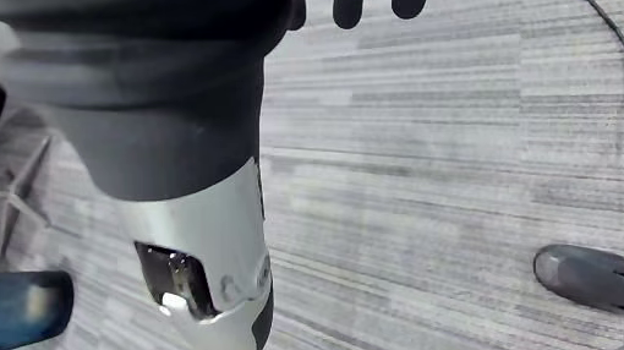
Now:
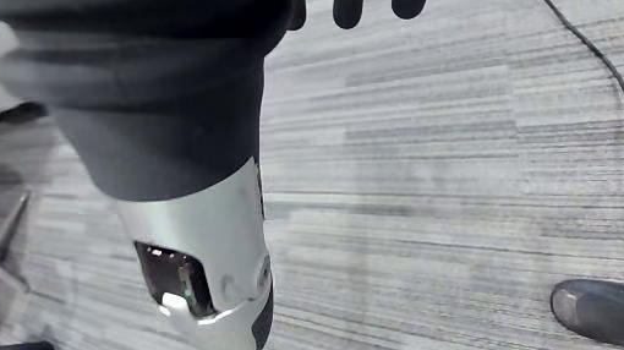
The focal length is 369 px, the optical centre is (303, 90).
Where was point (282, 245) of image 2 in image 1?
[285, 196]
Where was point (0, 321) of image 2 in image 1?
[22, 251]
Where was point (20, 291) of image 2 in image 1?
[41, 225]
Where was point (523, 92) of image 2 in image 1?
[531, 62]
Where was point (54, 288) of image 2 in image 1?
[72, 224]
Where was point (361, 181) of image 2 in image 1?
[363, 142]
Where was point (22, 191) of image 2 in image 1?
[45, 134]
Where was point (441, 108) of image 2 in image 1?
[447, 74]
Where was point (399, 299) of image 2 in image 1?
[390, 251]
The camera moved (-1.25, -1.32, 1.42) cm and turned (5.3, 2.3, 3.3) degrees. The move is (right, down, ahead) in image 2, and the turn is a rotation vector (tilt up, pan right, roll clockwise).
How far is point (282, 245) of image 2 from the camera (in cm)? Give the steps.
Same point in image 1: (285, 196)
Lens distortion: small
With the camera's turn undone = (285, 196) rotated by (-5.3, -2.3, -3.3) degrees = (277, 236)
Parallax in y = 236 - 245 = -9 px, too small to triangulate
Depth ≈ 73.2 cm
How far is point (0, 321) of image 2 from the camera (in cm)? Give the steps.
Same point in image 1: (22, 251)
Lens distortion: small
With the camera's turn undone = (22, 251) rotated by (-5.3, -2.3, -3.3) degrees = (-5, 318)
Parallax in x = -5 - 0 = -5 px, too small to triangulate
Depth ≈ 119.9 cm
